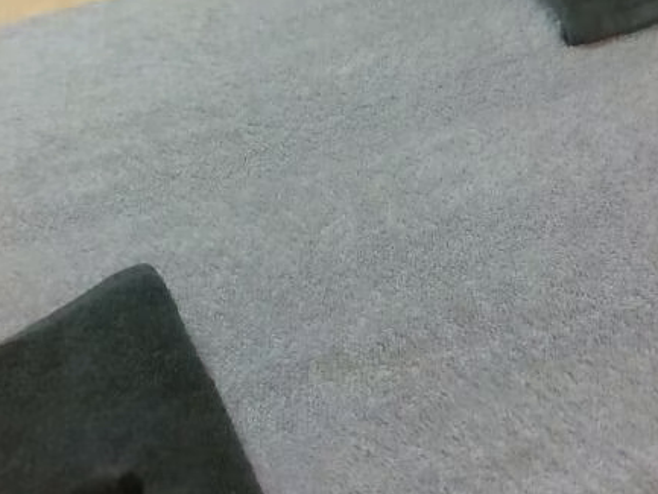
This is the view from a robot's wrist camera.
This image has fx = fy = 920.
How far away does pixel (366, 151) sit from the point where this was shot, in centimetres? 50.8
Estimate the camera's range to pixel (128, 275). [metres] 0.429
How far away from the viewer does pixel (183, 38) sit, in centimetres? 61.6
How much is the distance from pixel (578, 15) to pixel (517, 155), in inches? 4.9
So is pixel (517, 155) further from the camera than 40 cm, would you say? Yes
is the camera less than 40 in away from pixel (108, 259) Yes
